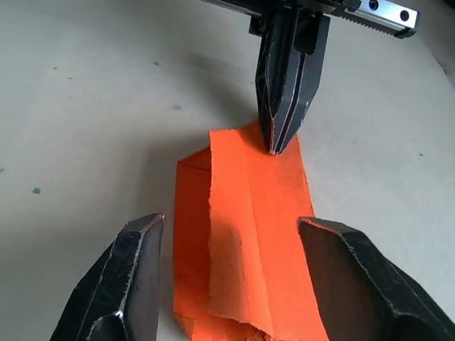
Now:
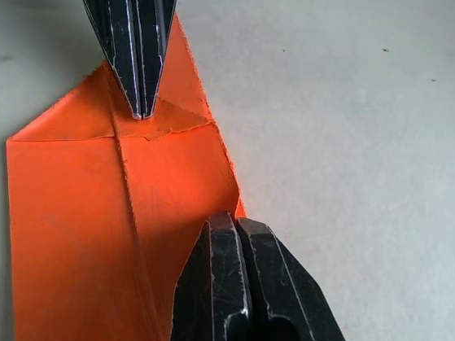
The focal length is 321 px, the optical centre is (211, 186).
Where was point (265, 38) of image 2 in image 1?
[340, 130]
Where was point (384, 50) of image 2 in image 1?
[420, 154]
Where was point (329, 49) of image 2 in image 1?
[382, 147]
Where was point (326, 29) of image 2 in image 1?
[381, 132]
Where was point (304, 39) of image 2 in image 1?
[366, 136]
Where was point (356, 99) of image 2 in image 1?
[401, 186]
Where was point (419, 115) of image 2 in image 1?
[445, 208]
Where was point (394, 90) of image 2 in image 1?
[427, 186]
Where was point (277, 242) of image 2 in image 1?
on the gripper
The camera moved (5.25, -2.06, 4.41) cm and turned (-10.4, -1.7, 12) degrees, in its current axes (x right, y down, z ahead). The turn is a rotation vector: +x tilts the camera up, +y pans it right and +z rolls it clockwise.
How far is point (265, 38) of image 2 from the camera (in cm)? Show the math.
Match in image 1: (340, 130)
Lens distortion: small
With the camera's turn undone = (340, 130) rotated by (10.4, 1.7, -12) degrees = (337, 37)
Disparity in x = 337 - 265 = 72 px
Pixels from centre = 337 - 211 = 126 px
Depth = (focal length · move right - pixels from centre · move ahead) / disparity = (321 · 5.25 - 126 · 4.41) / 72 = (1685.25 - 555.66) / 72 = 1129.59 / 72 = 15.7 cm
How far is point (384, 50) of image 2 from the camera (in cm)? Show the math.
Match in image 1: (420, 154)
Lens distortion: small
With the camera's turn undone = (420, 154) rotated by (10.4, 1.7, -12) degrees = (426, 45)
Disparity in x = 426 - 384 = 42 px
Pixels from centre = 426 - 211 = 215 px
Depth = (focal length · move right - pixels from centre · move ahead) / disparity = (321 · 5.25 - 215 · 4.41) / 42 = (1685.25 - 948.15) / 42 = 737.1 / 42 = 17.6 cm
